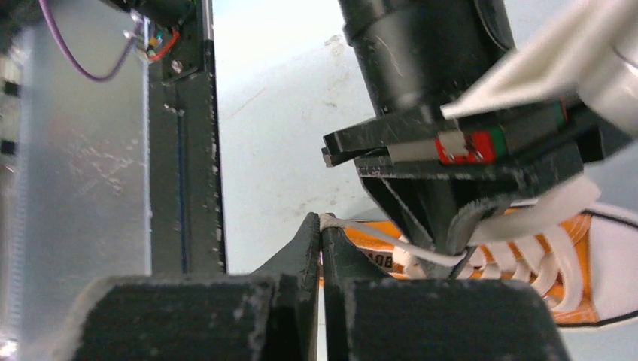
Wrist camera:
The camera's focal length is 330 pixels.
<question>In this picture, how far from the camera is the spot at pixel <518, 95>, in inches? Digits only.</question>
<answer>2.9</answer>
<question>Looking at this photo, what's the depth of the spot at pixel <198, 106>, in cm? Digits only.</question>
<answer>41.8</answer>
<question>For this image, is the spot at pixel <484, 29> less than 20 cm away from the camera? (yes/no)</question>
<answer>yes</answer>
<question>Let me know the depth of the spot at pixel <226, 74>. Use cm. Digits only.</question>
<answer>40.5</answer>
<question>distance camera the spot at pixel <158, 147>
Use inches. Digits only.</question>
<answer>17.4</answer>
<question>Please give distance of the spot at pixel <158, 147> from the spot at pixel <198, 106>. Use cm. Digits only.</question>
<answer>8.5</answer>
